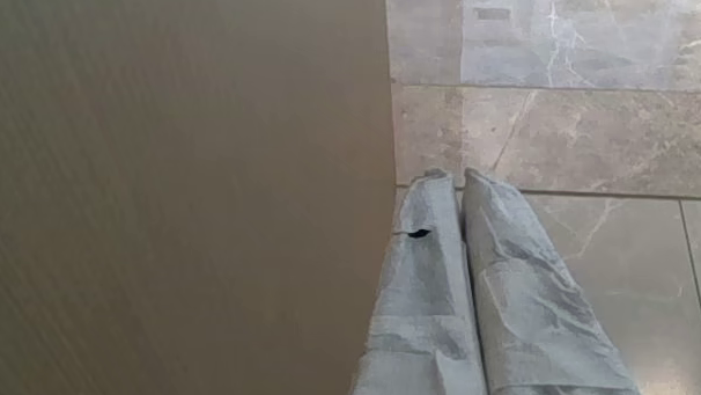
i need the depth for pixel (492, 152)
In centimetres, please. 114.5 cm
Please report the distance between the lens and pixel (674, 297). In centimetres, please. 92.8 cm
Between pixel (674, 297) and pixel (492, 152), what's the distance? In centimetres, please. 34.9 cm
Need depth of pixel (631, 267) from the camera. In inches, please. 38.1 in
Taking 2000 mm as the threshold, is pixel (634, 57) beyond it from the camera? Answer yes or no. no
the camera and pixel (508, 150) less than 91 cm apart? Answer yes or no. no
